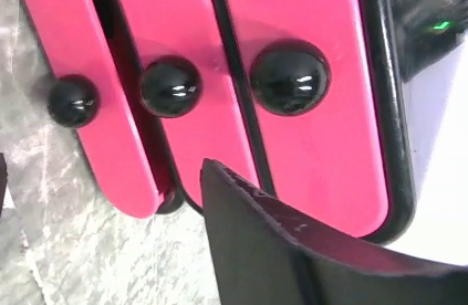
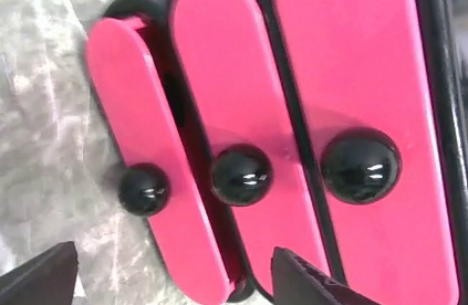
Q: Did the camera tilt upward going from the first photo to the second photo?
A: yes
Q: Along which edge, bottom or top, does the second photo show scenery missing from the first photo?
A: top
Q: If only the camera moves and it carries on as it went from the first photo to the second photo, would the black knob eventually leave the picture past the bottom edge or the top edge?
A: the bottom edge
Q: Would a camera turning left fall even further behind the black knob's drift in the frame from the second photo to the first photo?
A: no
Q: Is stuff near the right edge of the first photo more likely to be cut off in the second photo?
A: yes
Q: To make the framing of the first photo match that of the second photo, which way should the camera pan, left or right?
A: left
